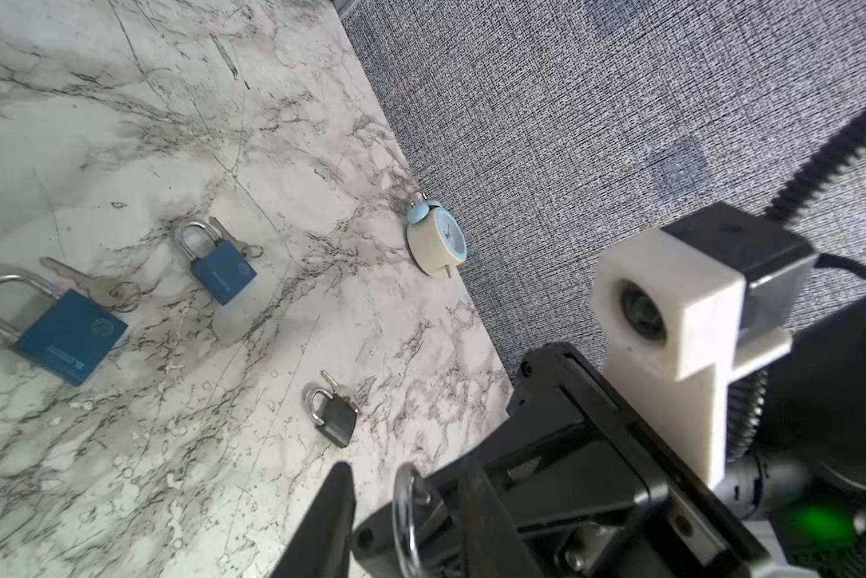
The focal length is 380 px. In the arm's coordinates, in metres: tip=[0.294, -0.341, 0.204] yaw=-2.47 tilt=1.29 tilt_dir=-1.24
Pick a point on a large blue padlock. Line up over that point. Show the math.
Large blue padlock: at (68, 334)
Where the gripper would land: (98, 539)
Error right in the picture ≈ -0.053 m
Error up in the picture ≈ 0.079 m
Picture right, in the arm's axes = (cos(yaw), sin(yaw)) = (cos(-2.47), sin(-2.47)) = (-0.783, -0.622)
Picture up, in the arm's axes = (-sin(yaw), cos(yaw)) = (0.622, -0.783)
Move = error right × picture right + error up × picture up = -0.053 × (-0.783, -0.622) + 0.079 × (0.622, -0.783) = (0.091, -0.029) m
Goal = tip + move = (0.294, -0.341) + (0.091, -0.029) = (0.385, -0.370) m
Distance to move = √(0.091² + (-0.029)²) = 0.096 m
Lined up before the move (within 0.02 m)? 0.096 ≥ 0.02, so no
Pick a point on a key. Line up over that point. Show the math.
Key: at (94, 280)
Where the gripper would land: (98, 539)
Error right in the picture ≈ -0.054 m
Error up in the picture ≈ 0.117 m
Picture right, in the arm's axes = (cos(yaw), sin(yaw)) = (cos(-2.47), sin(-2.47)) = (-0.783, -0.622)
Picture up, in the arm's axes = (-sin(yaw), cos(yaw)) = (0.622, -0.783)
Move = error right × picture right + error up × picture up = -0.054 × (-0.783, -0.622) + 0.117 × (0.622, -0.783) = (0.115, -0.058) m
Goal = tip + move = (0.294, -0.341) + (0.115, -0.058) = (0.409, -0.399) m
Distance to move = √(0.115² + (-0.058)²) = 0.129 m
Lined up before the move (within 0.02 m)? 0.129 ≥ 0.02, so no
